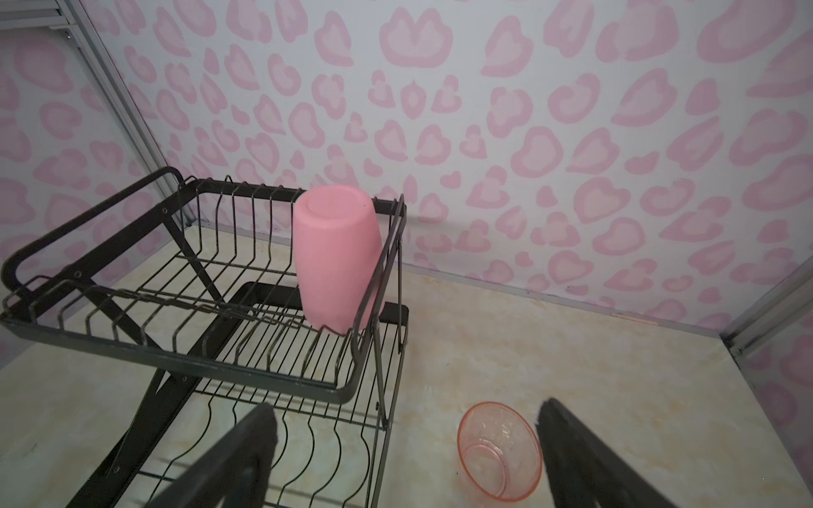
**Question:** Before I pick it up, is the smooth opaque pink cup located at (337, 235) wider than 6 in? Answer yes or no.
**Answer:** no

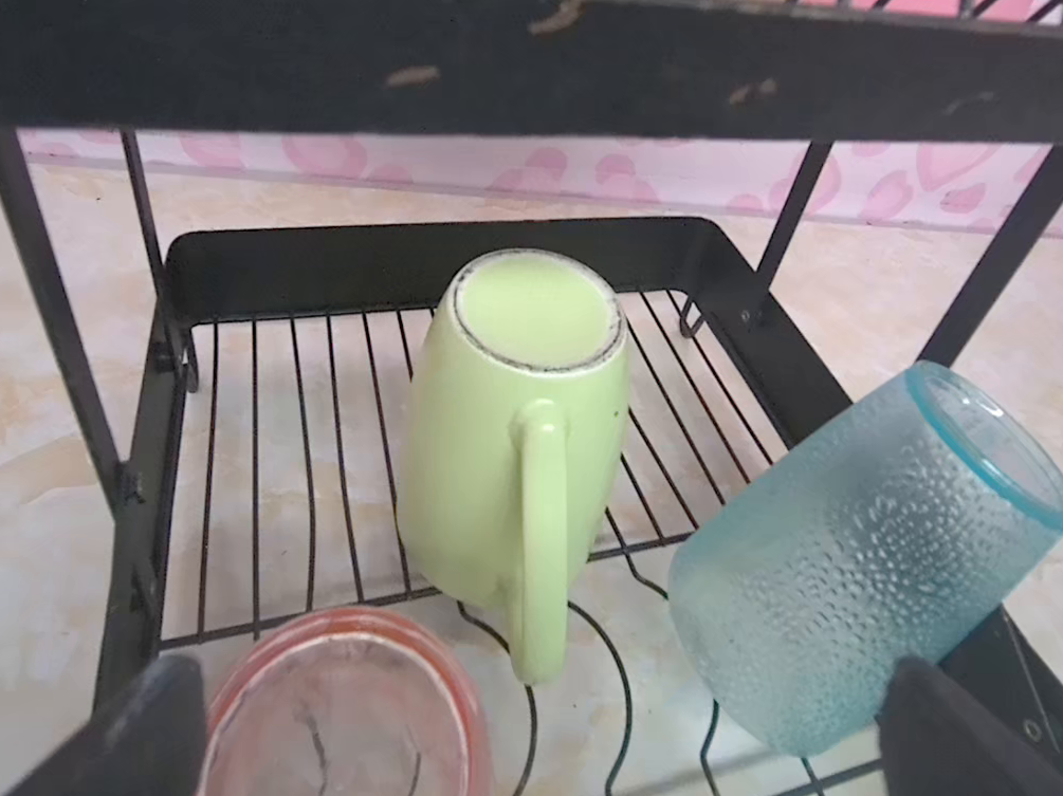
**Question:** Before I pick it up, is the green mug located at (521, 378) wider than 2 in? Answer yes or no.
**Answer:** yes

